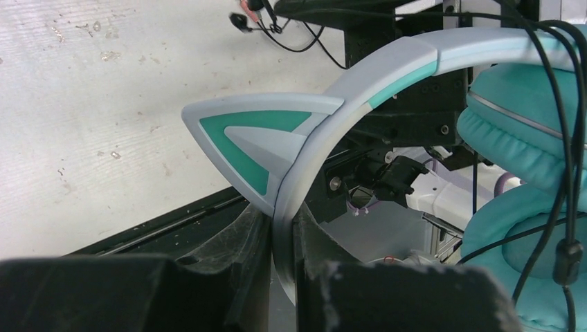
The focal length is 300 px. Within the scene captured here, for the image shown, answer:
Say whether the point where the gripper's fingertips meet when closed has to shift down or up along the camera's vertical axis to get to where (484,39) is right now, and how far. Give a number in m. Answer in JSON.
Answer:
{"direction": "up", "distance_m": 0.055}

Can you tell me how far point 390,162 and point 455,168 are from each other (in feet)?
0.923

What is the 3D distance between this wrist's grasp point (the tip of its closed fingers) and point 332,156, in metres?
0.477

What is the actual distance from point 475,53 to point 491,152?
0.134 feet

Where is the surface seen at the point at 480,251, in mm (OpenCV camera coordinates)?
(102, 44, 160)

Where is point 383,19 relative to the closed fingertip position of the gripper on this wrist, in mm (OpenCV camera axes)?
(76, -134, 82)

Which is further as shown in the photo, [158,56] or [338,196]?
[338,196]

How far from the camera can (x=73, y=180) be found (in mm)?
373

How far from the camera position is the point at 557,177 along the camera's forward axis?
97 millimetres

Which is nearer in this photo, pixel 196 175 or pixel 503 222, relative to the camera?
pixel 503 222

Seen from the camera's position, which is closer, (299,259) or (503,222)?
(299,259)

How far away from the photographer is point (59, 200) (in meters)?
0.371

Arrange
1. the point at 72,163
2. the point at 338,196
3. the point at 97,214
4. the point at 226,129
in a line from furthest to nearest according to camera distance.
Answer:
the point at 338,196, the point at 97,214, the point at 72,163, the point at 226,129

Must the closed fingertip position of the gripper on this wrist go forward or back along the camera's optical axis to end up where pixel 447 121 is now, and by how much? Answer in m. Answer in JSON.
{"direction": "forward", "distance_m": 0.046}

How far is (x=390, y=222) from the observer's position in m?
0.796

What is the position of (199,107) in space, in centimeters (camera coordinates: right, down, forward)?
(-3.0, -2.0, 9.7)

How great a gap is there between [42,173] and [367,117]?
1.247ft

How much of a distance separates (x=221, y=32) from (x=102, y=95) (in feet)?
0.576

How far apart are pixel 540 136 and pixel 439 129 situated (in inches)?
4.13

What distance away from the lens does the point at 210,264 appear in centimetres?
6.8

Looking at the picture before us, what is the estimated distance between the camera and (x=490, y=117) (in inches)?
4.27

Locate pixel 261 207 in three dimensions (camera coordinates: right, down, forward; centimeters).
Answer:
(-1.2, 1.4, 11.3)

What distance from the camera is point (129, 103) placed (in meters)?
0.382

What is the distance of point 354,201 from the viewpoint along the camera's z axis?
26.59 inches

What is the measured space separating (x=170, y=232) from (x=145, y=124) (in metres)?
0.171

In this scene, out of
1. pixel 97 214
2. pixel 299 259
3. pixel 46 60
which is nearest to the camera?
pixel 299 259

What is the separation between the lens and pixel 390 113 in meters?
0.216
